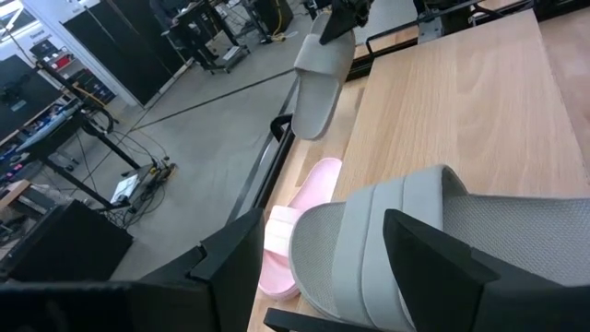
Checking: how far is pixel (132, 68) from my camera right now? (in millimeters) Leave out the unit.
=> 4812
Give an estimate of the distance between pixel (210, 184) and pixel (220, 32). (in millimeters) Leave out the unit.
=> 3076
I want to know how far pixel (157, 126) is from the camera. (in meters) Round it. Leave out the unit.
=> 4.32
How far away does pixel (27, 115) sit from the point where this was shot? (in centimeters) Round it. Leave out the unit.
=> 239
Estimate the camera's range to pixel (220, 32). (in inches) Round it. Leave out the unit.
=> 181
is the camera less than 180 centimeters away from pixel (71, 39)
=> no
